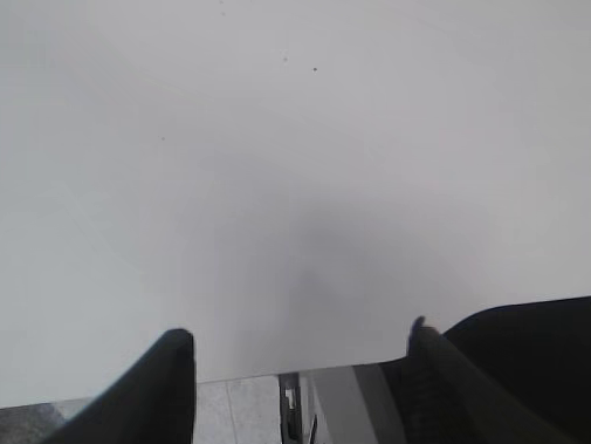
[request] Camera distance of the surface at (475, 15)?
[reply] Estimated at 10.9 in.
[request] How far away from the viewer does the surface at (81, 59) sit?
[reply] The depth is 10.7 in.
[request] Is the surface at (515, 337) less than 31 in away from where the picture was taken? (yes/no)
[reply] yes
[request] Estimate depth: the surface at (165, 186).
[reply] Somewhere near 11.3 in.
[request] What's the 3D distance the surface at (81, 59) to the surface at (515, 337)?
[reply] Around 10.5 in.
